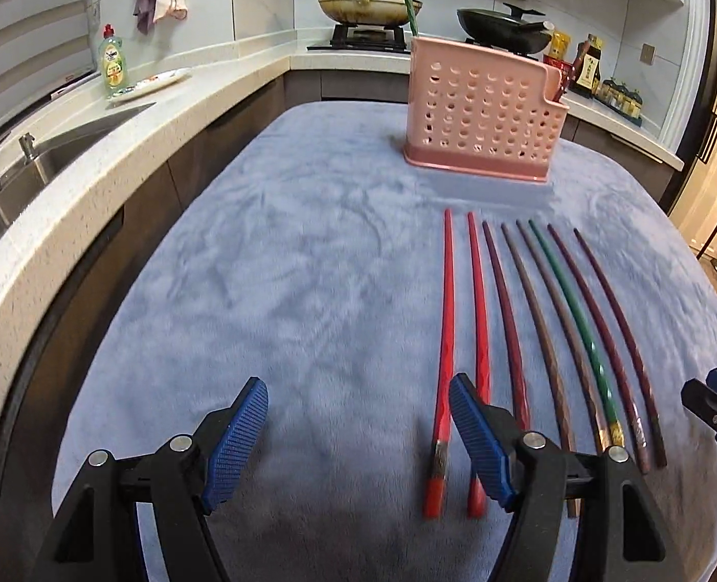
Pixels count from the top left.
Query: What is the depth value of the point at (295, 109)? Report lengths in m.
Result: 0.471
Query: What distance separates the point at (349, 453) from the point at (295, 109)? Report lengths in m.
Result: 0.526
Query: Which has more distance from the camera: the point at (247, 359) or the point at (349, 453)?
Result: point at (247, 359)
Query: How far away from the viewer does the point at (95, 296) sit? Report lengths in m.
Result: 0.215
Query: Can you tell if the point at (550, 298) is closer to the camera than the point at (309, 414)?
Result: nope
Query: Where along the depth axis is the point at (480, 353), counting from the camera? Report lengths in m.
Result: 0.176
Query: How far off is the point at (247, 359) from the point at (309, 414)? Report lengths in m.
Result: 0.050
